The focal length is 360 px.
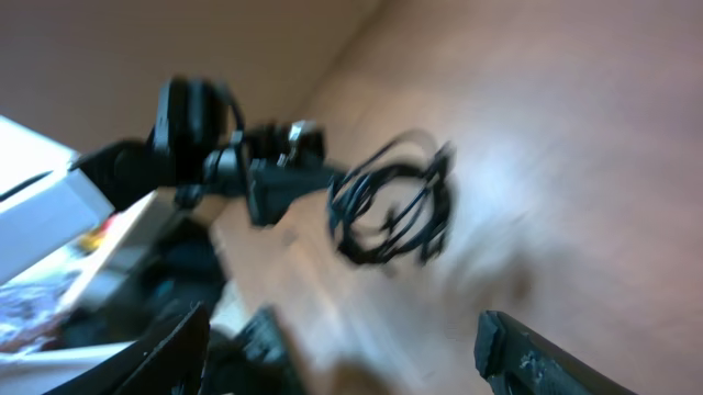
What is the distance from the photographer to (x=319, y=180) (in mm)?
335

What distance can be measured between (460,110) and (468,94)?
0.096 feet

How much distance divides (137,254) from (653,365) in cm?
248.3

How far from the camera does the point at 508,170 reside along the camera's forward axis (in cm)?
44.7

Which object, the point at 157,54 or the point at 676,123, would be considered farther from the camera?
the point at 157,54

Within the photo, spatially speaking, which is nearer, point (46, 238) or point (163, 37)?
point (46, 238)

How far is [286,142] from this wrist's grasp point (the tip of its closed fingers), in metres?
0.295

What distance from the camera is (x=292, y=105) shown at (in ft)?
2.974

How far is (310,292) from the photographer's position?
1.908 feet

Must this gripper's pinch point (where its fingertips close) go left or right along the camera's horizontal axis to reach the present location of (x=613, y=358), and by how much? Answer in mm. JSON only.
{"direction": "right", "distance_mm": 228}

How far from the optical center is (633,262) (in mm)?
322

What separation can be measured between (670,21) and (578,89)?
0.361 feet

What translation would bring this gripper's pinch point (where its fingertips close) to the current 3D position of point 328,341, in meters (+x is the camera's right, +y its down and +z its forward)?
(-0.027, 0.174, 0.415)

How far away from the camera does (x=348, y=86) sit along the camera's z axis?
2.633 feet

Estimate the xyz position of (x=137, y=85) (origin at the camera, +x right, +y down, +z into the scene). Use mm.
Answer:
(-438, -233, 737)

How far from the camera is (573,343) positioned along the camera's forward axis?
32.4 cm

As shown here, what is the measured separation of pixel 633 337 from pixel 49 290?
283.0 cm

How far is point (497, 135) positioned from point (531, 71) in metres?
0.106

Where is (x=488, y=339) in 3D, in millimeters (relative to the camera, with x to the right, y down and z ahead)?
(37, 37, 92)

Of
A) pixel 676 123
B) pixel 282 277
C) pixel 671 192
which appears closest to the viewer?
pixel 671 192

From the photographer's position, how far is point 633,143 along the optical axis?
0.367 m

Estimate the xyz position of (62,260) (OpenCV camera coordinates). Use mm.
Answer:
(-1729, 388, 2130)

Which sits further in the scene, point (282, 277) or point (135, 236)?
point (135, 236)

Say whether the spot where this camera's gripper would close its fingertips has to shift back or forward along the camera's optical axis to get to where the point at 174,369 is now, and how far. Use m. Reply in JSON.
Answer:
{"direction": "back", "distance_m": 0.018}

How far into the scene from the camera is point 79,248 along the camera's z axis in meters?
2.063

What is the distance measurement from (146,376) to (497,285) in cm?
39.0

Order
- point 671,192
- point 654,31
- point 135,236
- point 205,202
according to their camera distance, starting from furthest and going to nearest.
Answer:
point 135,236, point 205,202, point 654,31, point 671,192
